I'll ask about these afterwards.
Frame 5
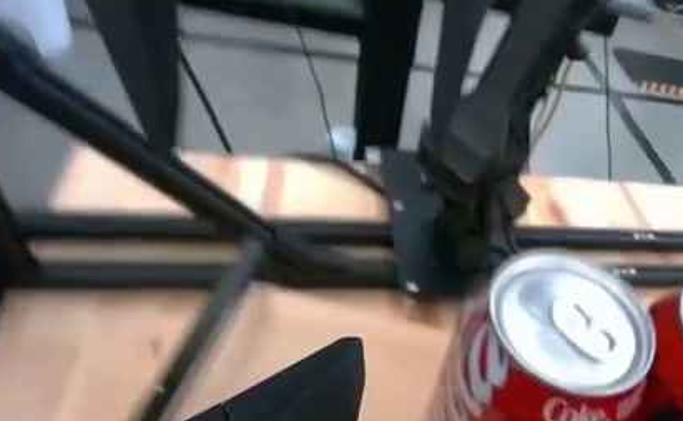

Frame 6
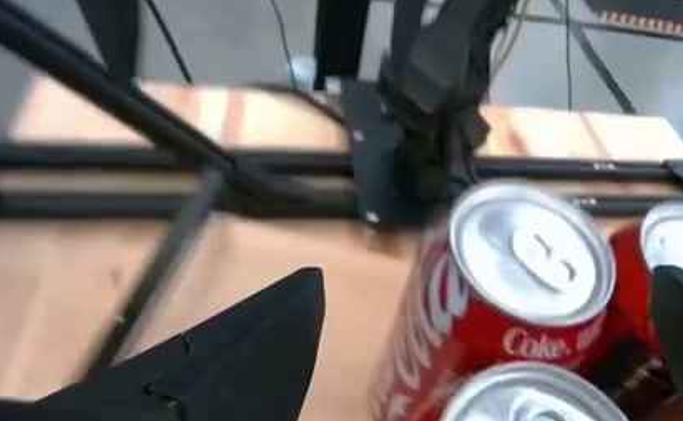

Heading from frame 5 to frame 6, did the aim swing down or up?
Down.
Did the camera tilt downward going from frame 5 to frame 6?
Yes.
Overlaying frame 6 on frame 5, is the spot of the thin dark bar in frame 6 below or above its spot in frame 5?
Above.
